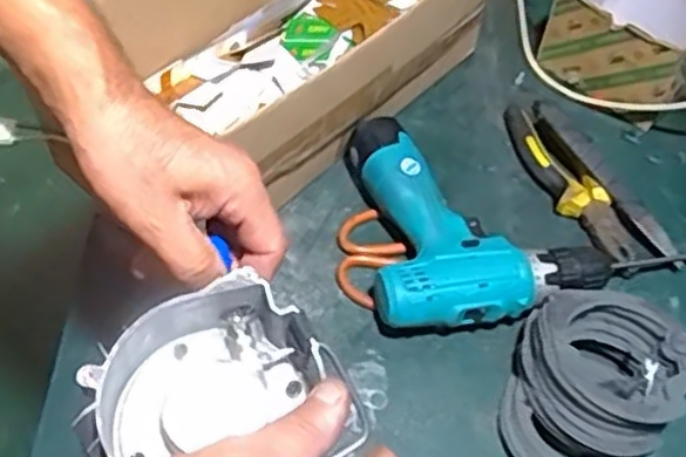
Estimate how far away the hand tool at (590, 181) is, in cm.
70.1
